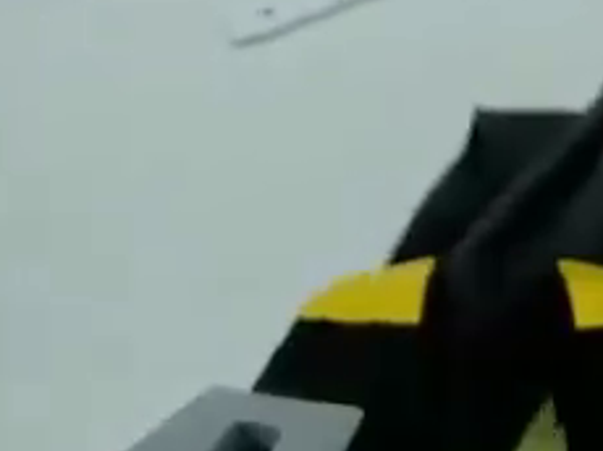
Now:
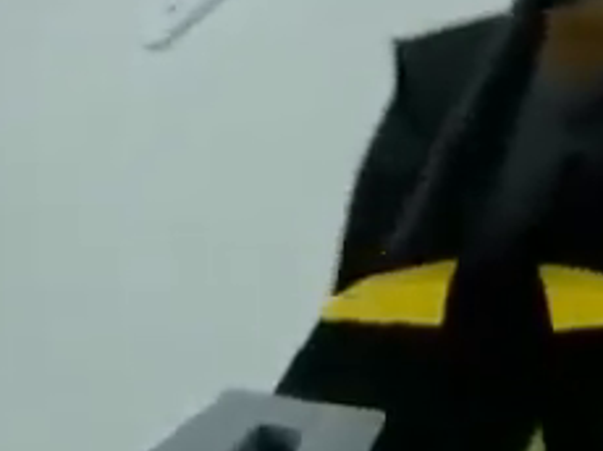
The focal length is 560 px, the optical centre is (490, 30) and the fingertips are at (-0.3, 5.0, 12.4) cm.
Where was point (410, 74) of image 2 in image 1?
[482, 140]
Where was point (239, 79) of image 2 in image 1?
[316, 100]
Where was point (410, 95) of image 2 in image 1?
[480, 157]
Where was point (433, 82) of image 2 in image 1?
[504, 154]
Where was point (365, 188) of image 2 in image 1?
[418, 227]
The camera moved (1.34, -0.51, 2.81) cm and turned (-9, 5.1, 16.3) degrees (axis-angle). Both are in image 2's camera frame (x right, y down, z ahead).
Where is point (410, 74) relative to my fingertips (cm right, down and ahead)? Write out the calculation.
Match in image 1: (482, 140)
Lens distortion: small
With the camera's turn undone = (482, 140) rotated by (9, -5.1, -16.3) degrees = (452, 57)
Shift in x = 452 − 410 = 42 px
Pixels from centre = 452 − 490 = -38 px
Depth = (focal length × move right − pixels from centre × move ahead) / shift = (560 × 1.34 − (-38) × 2.81) / 42 = (750.4 − (-106.78)) / 42 = 857.18 / 42 = 20.4 cm
Right of the camera = (x − centre x) × depth / focal length = (410 − 490) × 20.4 / 560 = -2.9 cm
Down from the camera = (y − centre y) × depth / focal length = (74 − 30) × 20.4 / 560 = 1.6 cm
From the fingertips = (right, down, depth) − fingertips = (-2.9, 1.6, 20.4) − (-0.3, 5.0, 12.4) = (-2.6, -3.4, 8.0) cm
Between the fingers? no
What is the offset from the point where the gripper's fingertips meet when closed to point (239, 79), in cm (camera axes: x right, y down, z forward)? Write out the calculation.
Match in image 1: (316, 100)
Lens distortion: too large to triangulate
Estimated depth ≈ 26.3 cm
Right of the camera ≈ -12.7 cm
Down from the camera ≈ 2.5 cm
From the fingertips = (right, down, depth) − fingertips = (-12.7, 2.5, 26.3) − (-0.3, 5.0, 12.4) = (-12.4, -2.5, 13.9) cm
Between the fingers? no
